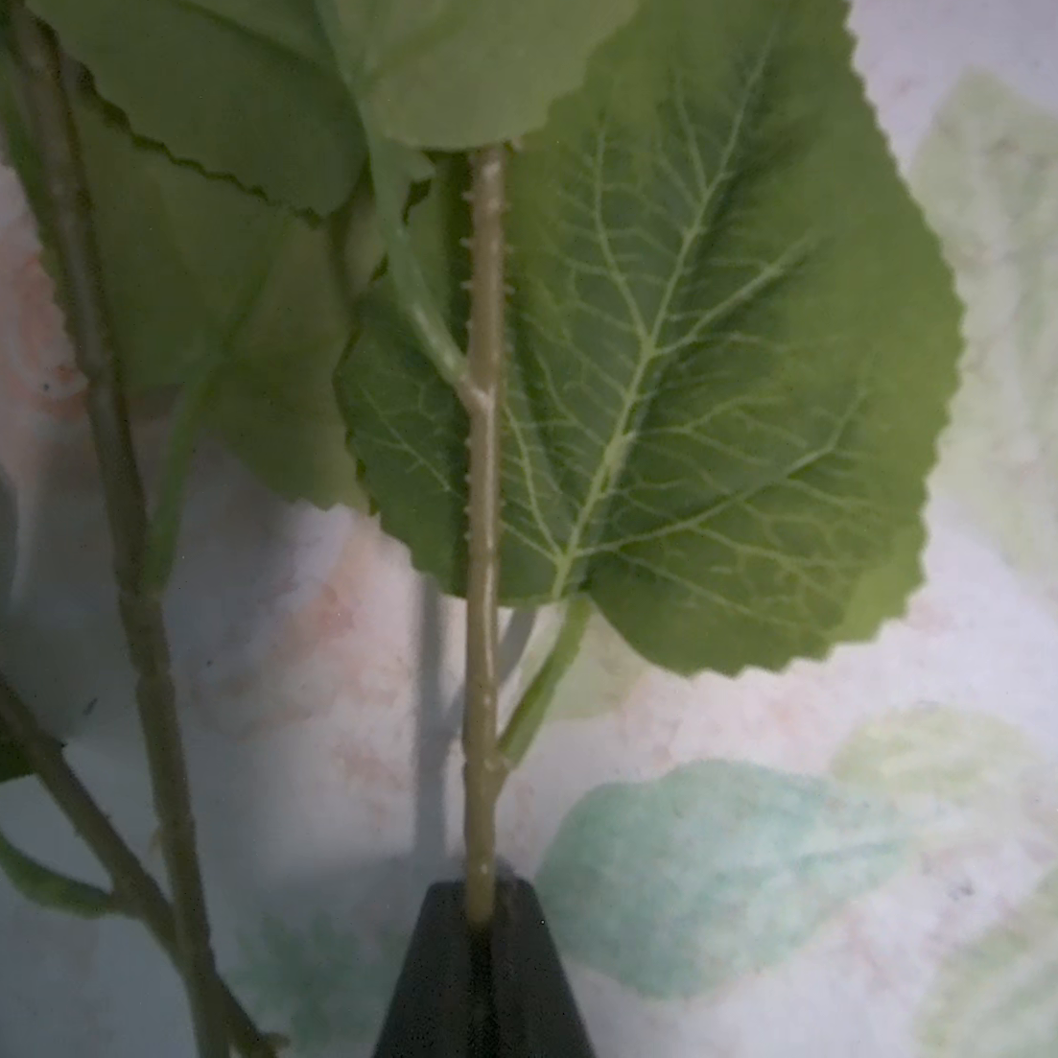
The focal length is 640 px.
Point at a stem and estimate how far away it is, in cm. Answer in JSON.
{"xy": [481, 392], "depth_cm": 8.0}
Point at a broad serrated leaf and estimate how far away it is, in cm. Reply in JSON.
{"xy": [731, 376], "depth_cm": 7.7}
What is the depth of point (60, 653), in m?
0.108
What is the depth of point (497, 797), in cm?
8.8
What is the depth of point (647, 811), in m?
0.092
